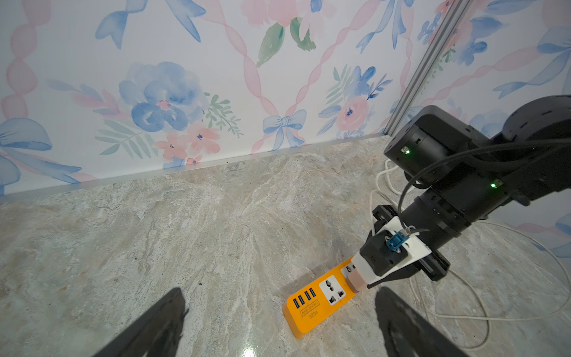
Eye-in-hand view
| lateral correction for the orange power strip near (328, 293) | Right. |
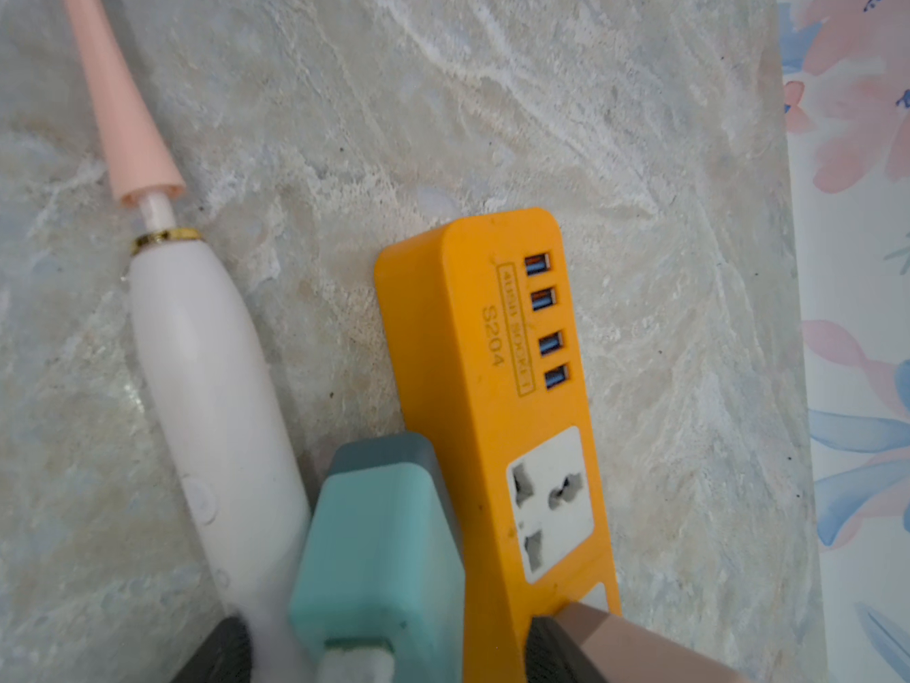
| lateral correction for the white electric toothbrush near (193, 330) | Left. |
